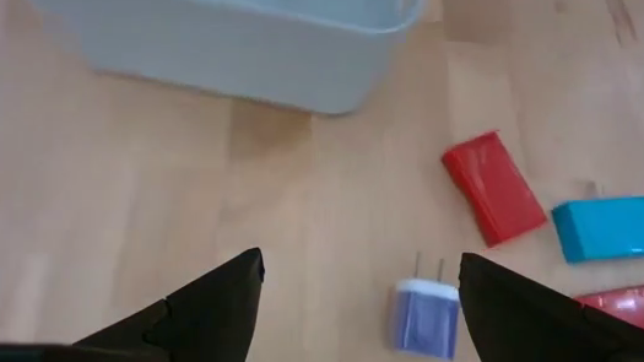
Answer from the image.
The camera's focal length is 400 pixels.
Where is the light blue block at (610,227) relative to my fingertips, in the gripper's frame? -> 15.8cm right, 3.9cm down and 11.5cm forward
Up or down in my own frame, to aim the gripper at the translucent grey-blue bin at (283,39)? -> Up
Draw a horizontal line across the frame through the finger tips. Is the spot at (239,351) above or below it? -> Below
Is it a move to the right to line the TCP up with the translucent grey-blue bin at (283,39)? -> No
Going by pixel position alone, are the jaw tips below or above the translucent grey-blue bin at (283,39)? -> Below
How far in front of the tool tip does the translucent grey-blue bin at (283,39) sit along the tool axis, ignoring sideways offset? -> Around 9.8cm
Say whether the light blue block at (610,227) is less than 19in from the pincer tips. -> Yes
